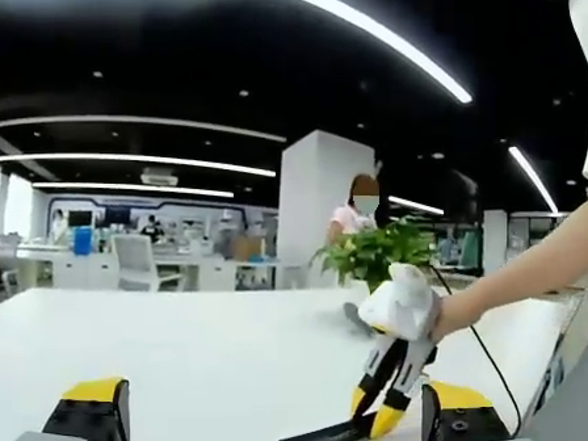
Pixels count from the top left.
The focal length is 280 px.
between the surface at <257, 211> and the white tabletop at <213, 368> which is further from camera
The surface at <257, 211>.
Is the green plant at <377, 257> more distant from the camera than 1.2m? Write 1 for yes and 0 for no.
0
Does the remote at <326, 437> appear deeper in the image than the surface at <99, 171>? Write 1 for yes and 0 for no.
0
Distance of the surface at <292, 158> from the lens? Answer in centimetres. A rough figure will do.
~372cm.
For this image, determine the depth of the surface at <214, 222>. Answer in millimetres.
~5037mm.
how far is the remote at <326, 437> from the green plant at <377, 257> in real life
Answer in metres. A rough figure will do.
~0.55m.
